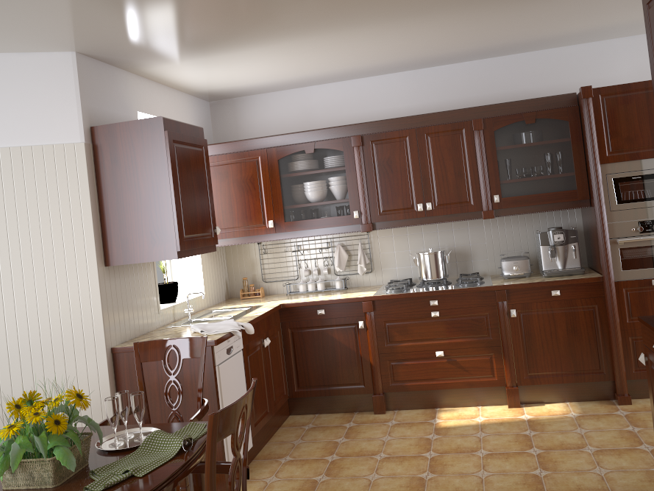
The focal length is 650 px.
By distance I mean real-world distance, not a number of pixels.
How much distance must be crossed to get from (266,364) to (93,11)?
243cm

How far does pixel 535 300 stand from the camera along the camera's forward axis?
4.33 meters

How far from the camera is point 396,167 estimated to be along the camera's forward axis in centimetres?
458

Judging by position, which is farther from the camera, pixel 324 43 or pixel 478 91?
pixel 478 91

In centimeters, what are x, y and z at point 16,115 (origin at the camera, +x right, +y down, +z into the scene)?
(-164, -69, 340)

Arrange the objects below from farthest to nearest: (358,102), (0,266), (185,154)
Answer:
(358,102)
(185,154)
(0,266)

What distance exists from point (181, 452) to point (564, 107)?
11.4ft

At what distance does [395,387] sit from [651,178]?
85.6 inches

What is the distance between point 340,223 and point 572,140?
168 cm

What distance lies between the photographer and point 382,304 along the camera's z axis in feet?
14.9

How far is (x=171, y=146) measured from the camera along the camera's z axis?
3.51 metres

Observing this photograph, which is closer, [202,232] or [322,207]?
[202,232]

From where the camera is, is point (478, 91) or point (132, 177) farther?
point (478, 91)

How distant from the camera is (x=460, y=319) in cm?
444

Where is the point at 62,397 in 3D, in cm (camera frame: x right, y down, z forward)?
(-79, 45, 200)

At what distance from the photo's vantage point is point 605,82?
184 inches

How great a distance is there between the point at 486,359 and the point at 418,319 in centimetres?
52

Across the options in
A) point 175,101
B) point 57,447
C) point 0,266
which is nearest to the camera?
point 57,447

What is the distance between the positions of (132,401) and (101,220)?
5.75 feet

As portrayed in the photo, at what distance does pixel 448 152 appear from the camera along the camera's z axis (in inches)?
177

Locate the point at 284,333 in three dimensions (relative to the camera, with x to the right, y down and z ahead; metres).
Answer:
(-0.31, 0.62, 4.72)

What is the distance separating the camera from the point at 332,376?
466 centimetres

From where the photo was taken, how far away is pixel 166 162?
3497 mm
